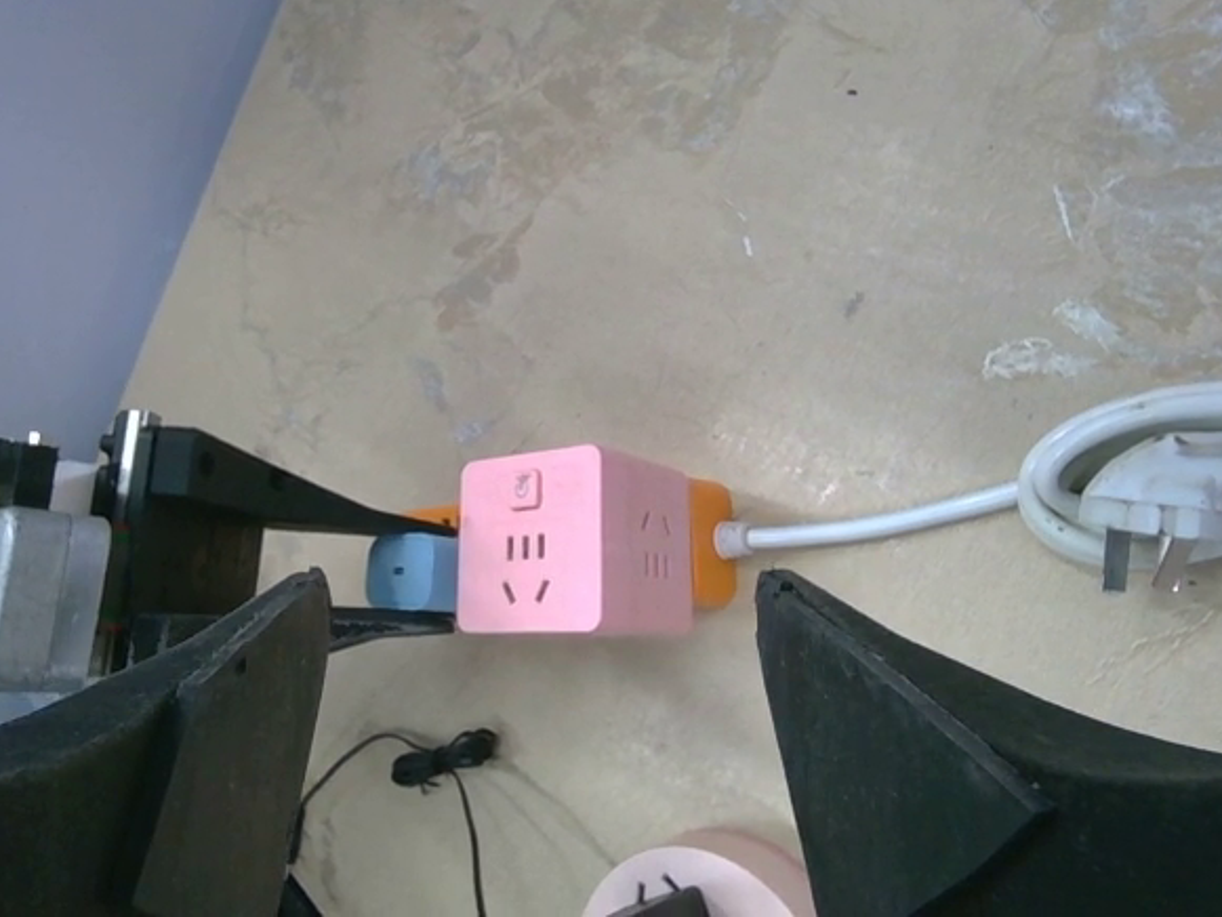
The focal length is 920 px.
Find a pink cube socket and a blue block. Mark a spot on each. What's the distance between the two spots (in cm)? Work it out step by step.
Pink cube socket: at (573, 512), depth ~ 29.0 cm
Blue block: at (411, 568), depth ~ 33.1 cm
Gap across the image ~ 6.3 cm
Depth gap = 33.1 - 29.0 = 4.1 cm
Total distance = sqrt(gap across the image**2 + depth gap**2) = sqrt(6.3**2 + 4.1**2) = 7.5 cm
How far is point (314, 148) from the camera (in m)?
0.57
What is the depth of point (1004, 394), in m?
0.30
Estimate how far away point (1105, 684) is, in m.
0.27
